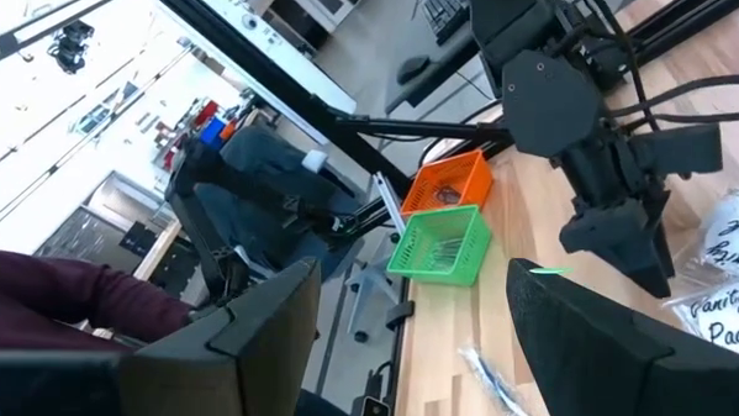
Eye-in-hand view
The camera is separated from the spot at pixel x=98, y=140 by 4.8 metres.
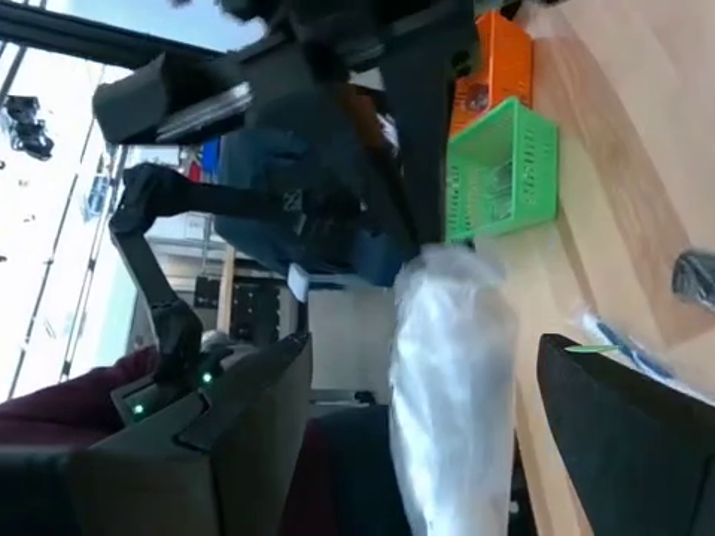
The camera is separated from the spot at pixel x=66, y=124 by 5.2 metres.
